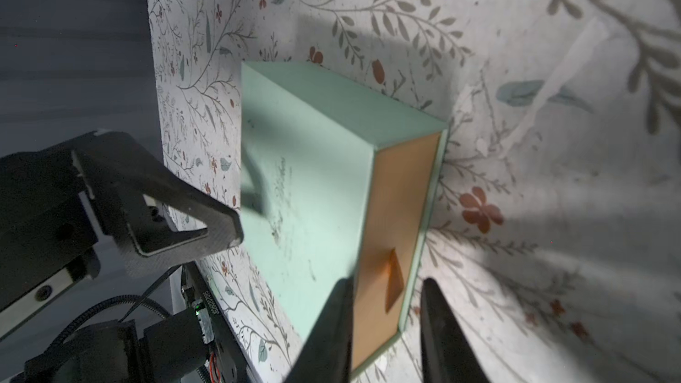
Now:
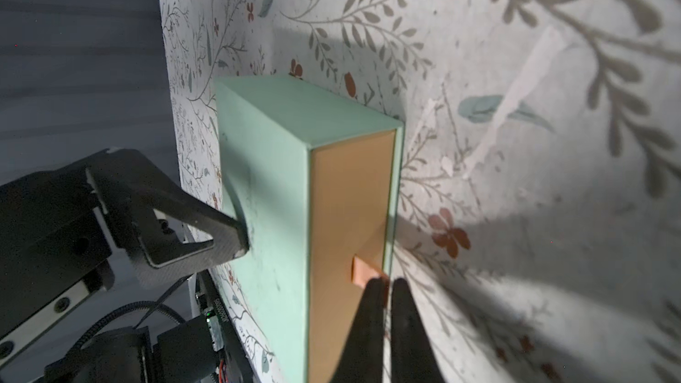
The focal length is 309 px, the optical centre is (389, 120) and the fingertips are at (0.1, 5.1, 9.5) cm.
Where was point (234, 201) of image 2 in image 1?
[255, 186]
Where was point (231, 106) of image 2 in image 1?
[259, 91]
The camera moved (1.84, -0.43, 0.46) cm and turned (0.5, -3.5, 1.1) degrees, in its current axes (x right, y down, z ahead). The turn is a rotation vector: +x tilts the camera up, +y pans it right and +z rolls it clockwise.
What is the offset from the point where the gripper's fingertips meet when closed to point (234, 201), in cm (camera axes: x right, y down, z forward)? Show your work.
In image 1: (255, 186)
Lens distortion: small
With the camera's turn undone = (255, 186) rotated by (-0.5, 3.5, -1.1) degrees = (278, 190)
Shift in x = 278 - 234 = 44 px
Pixels from centre = 278 - 389 = -111 px
Depth = (focal length * move right - pixels from centre * move ahead) / shift = (309 * 1.84 - (-111) * 0.46) / 44 = (568.56 - (-51.06)) / 44 = 619.62 / 44 = 14.1 cm
Right of the camera ≈ -7.1 cm
Down from the camera ≈ 3.5 cm
From the fingertips = (right, down, depth) - fingertips = (-7.1, 3.5, 14.1) - (0.1, 5.1, 9.5) = (-7.2, -1.6, 4.6) cm
If I closed now, would that point be between the fingertips? no
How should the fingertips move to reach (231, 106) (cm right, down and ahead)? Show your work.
In image 1: (259, 91)
Lens distortion: small
With the camera's turn undone = (259, 91) rotated by (-0.5, 3.5, -1.1) degrees = (280, 97)
Shift in x = 280 - 231 = 49 px
Pixels from centre = 280 - 389 = -109 px
Depth = (focal length * move right - pixels from centre * move ahead) / shift = (309 * 1.84 - (-109) * 0.46) / 49 = (568.56 - (-50.14)) / 49 = 618.7 / 49 = 12.6 cm
Right of the camera = (x - centre x) * depth / focal length = (231 - 389) * 12.6 / 309 = -6.4 cm
Down from the camera = (y - centre y) * depth / focal length = (106 - 120) * 12.6 / 309 = -0.6 cm
From the fingertips = (right, down, depth) - fingertips = (-6.4, -0.6, 12.6) - (0.1, 5.1, 9.5) = (-6.5, -5.7, 3.1) cm
If I closed now, would that point be between the fingertips? no
